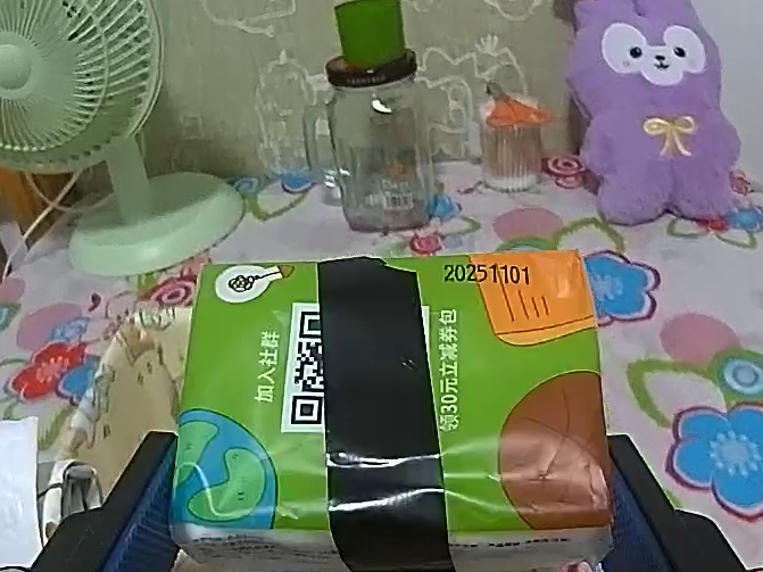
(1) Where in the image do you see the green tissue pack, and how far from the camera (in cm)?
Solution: (389, 398), 11 centimetres
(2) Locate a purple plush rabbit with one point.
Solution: (662, 119)
